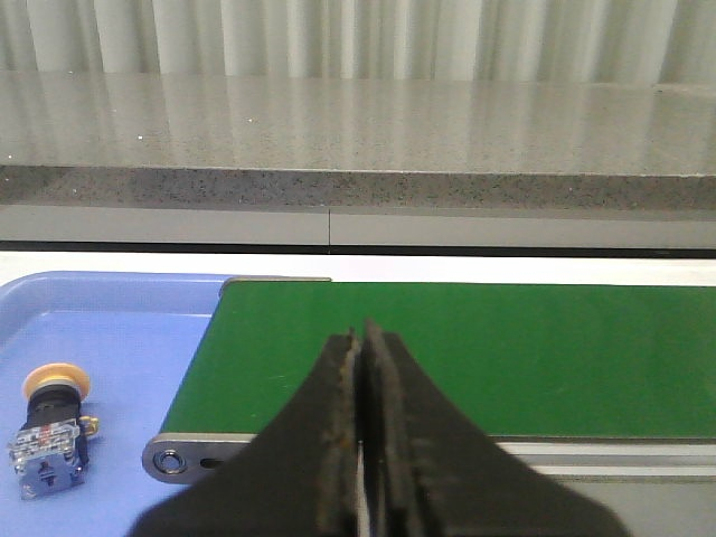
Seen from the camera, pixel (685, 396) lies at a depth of 28.7 centimeters.
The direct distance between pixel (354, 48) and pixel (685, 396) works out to 85.8 centimeters.
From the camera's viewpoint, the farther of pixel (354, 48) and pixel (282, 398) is pixel (354, 48).
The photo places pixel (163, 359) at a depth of 42.2 centimeters.
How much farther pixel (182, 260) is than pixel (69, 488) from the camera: 26.1 centimeters.
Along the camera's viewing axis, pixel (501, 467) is 6.8 centimeters out.
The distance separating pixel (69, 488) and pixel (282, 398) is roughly 14.4 centimeters.
